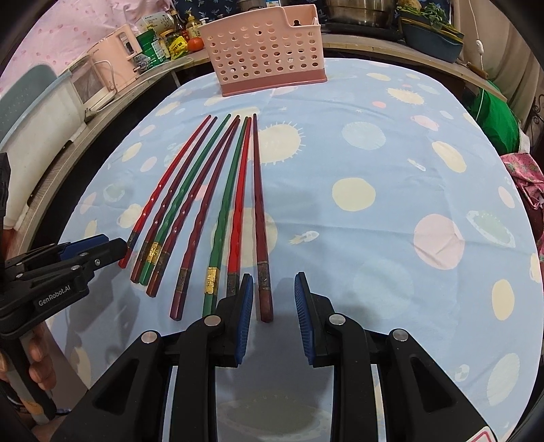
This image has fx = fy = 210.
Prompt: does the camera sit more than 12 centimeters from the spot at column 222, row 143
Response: Yes

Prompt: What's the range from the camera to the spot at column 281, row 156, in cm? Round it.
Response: 19 centimeters

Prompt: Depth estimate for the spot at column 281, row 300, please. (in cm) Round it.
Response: 13 centimeters

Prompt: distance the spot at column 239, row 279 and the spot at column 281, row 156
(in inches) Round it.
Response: 5 inches

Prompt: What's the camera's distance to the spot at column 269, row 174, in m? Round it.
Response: 0.18 meters

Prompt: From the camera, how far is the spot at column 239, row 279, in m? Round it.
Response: 0.14 meters

